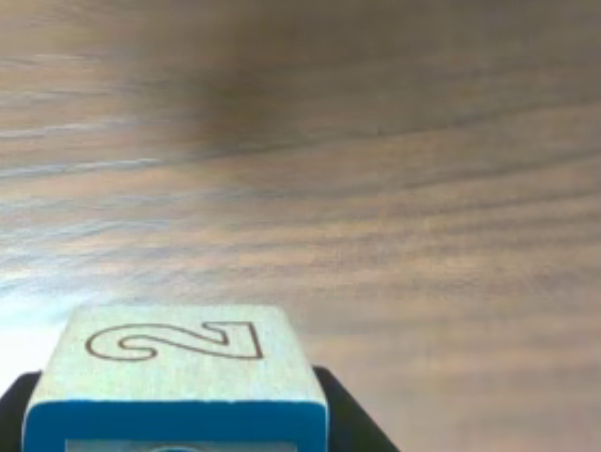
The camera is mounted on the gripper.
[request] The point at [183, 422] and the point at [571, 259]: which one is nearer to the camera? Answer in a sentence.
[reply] Comparing the point at [183, 422] with the point at [571, 259], the nearer to the camera is the point at [183, 422].
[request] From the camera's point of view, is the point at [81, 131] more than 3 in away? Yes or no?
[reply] Yes
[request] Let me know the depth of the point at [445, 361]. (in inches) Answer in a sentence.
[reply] Seen from the camera, the point at [445, 361] lies at a depth of 6.5 in.
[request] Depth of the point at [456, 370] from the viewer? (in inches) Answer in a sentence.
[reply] The point at [456, 370] sits 6.5 in from the camera.
